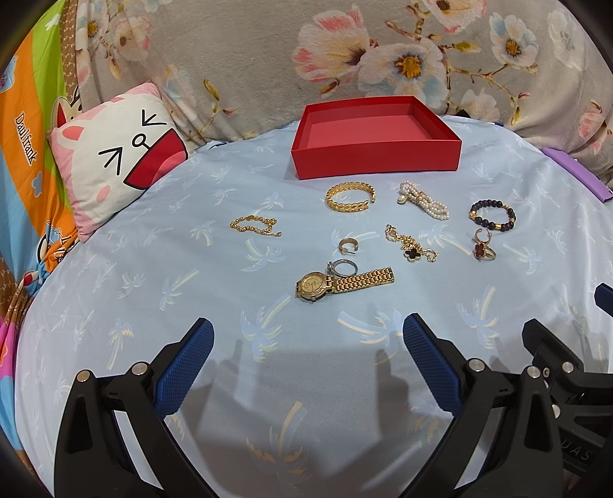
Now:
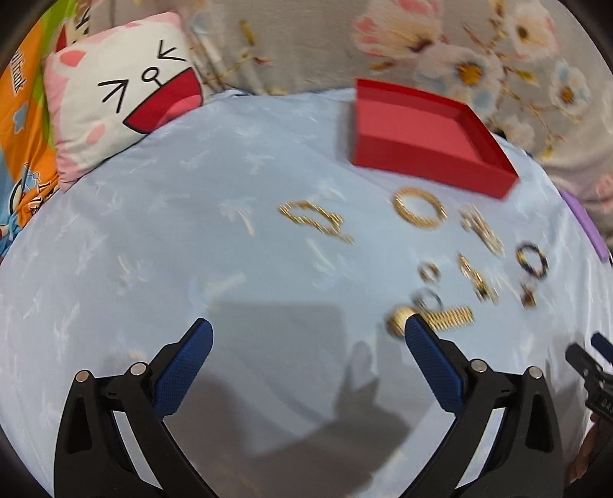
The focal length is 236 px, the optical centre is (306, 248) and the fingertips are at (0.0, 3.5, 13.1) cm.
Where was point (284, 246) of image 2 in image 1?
[229, 248]
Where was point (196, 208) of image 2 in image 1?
[175, 235]
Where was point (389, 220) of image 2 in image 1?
[319, 213]
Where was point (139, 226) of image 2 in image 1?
[137, 254]
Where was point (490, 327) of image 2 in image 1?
[421, 283]
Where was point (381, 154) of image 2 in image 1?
[317, 163]
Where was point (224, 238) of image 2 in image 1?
[190, 251]
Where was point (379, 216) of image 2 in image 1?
[311, 212]
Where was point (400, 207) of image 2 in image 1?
[330, 201]
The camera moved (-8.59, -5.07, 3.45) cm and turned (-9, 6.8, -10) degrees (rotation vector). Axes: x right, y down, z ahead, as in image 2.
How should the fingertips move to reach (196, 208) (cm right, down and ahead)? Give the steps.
Same point in image 1: (175, 235)
Lens distortion: too large to triangulate
Estimated depth ≈ 21.0 cm
Right of the camera ≈ -10.8 cm
Down from the camera ≈ -3.9 cm
From the fingertips = (right, down, depth) − fingertips = (-10.8, -3.9, 21.0) − (0.0, 3.5, 13.1) = (-10.8, -7.4, 7.9) cm
Between the fingers? no
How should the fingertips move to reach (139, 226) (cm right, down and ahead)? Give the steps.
Same point in image 1: (137, 254)
Lens distortion: too large to triangulate
Estimated depth ≈ 19.1 cm
Right of the camera ≈ -16.6 cm
Down from the camera ≈ -2.2 cm
From the fingertips = (right, down, depth) − fingertips = (-16.6, -2.2, 19.1) − (0.0, 3.5, 13.1) = (-16.6, -5.7, 6.0) cm
Between the fingers? no
